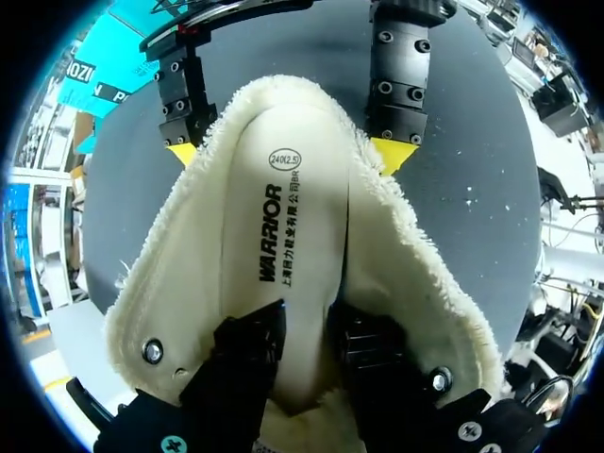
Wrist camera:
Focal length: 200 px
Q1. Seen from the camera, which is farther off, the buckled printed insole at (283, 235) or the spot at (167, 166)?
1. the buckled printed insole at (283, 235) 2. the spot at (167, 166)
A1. 2.

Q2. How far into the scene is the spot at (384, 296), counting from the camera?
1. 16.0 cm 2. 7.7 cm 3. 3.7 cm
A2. 2.

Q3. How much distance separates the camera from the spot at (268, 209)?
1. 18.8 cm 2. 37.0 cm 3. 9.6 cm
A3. 3.

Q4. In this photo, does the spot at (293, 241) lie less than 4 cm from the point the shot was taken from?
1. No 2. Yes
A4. 1.

